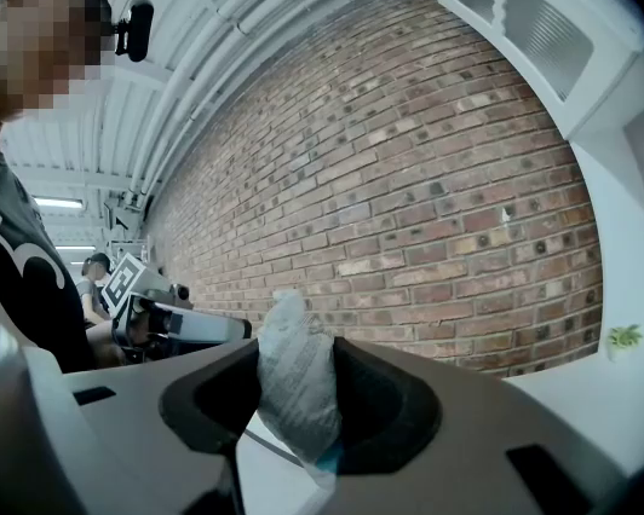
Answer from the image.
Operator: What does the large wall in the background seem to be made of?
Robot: It seems to be made of bricks.
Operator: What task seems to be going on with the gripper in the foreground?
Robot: Picking up a crumpled item
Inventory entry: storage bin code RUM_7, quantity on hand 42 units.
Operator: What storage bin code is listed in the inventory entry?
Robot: RUM_7
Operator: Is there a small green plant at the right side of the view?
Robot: Yes, there is
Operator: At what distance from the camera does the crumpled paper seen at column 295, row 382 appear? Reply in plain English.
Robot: Around 81 mm.
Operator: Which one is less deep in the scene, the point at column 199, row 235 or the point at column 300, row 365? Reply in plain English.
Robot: It's the point at column 300, row 365.
